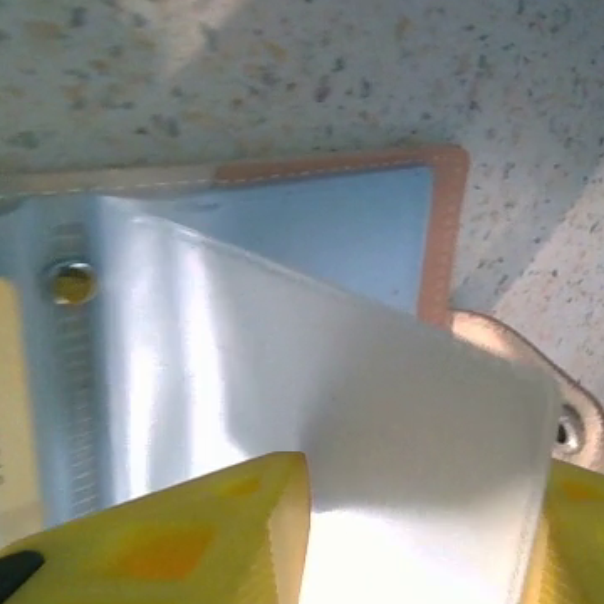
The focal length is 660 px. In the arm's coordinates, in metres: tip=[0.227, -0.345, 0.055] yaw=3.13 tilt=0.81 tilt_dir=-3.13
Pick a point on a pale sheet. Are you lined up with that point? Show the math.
Pale sheet: at (400, 418)
Spot straight below the gripper: (408, 489)
Offset right in the image ≈ -0.004 m
Offset up in the image ≈ 0.017 m
Image right, in the arm's axes = (cos(yaw), sin(yaw)) = (cos(3.13), sin(3.13)) = (-1.000, 0.012)
Image up, in the arm's axes = (-sin(yaw), cos(yaw)) = (-0.012, -1.000)
Move = offset right * image right + offset up * image up = -0.004 * (-1.000, 0.012) + 0.017 * (-0.012, -1.000) = (0.004, -0.017) m
Goal = tip + move = (0.227, -0.345) + (0.004, -0.017) = (0.231, -0.362) m
Length of the move = sqrt(0.004^2 + (-0.017)^2) = 0.017 m
Lined up (within 0.02 m)? 0.017 < 0.02, so yes
